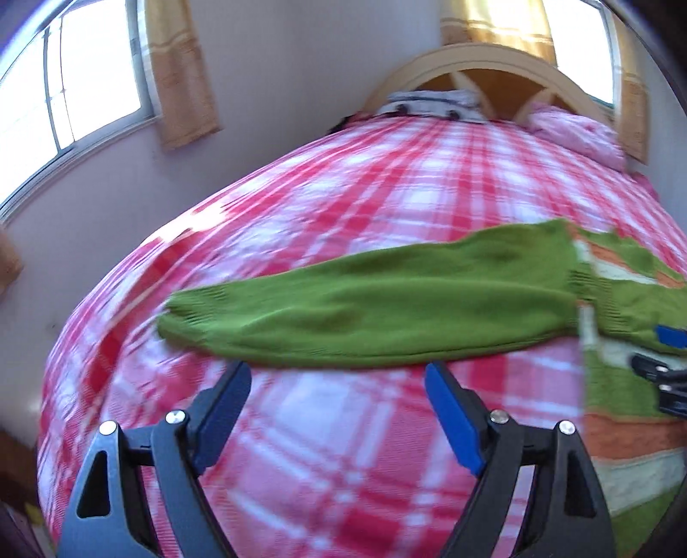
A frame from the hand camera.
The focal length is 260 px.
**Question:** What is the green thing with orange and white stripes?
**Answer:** It is a long-sleeved knit sweater.

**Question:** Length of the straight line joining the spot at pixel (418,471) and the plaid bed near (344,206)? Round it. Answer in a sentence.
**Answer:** I'd say 32 cm.

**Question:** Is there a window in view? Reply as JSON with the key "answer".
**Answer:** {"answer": "yes"}

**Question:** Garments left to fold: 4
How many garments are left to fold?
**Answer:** There are 4 garments left to fold.

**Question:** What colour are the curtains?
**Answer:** Yellowish tan

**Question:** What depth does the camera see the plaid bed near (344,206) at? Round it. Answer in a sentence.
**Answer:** It's about 35 cm away.

